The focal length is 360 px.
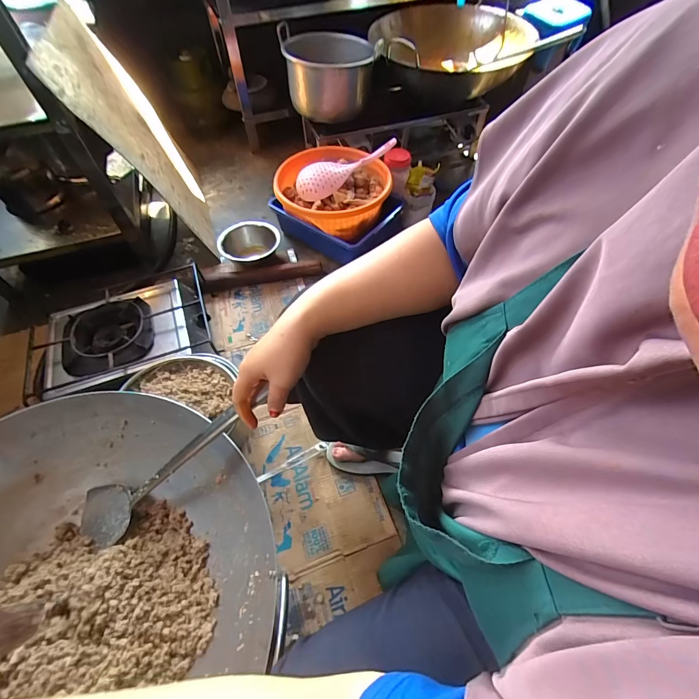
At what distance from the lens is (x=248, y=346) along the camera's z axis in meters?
1.03

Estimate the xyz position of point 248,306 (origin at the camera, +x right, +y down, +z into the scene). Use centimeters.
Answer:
(-30.7, -13.0, 110.4)

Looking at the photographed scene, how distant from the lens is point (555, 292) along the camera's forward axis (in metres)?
0.19

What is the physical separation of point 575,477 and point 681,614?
0.06 metres

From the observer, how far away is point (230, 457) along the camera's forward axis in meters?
0.57

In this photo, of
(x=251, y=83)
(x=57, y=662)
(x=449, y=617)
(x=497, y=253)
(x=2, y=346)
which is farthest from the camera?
(x=251, y=83)

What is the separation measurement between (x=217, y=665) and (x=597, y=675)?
56.3 cm

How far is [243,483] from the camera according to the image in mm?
561

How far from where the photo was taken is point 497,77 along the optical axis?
1.23 m

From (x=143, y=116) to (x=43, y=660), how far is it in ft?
4.46

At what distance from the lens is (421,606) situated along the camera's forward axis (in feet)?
1.02

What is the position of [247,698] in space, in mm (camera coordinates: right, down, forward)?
(-58, 197, 205)

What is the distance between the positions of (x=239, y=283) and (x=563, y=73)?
3.338 feet

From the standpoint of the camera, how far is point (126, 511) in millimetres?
593

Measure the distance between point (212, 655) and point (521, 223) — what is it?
0.66 m

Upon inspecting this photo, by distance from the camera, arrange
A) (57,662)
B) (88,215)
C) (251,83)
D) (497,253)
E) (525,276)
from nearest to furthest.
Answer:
(525,276) → (497,253) → (57,662) → (88,215) → (251,83)

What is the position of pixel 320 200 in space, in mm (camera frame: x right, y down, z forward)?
(-90, -456, 1114)

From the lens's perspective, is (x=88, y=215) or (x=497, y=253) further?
(x=88, y=215)

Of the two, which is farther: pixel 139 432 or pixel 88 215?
pixel 88 215

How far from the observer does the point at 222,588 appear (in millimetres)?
556

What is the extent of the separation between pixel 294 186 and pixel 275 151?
46.2 centimetres

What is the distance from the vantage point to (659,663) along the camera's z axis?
0.11 m
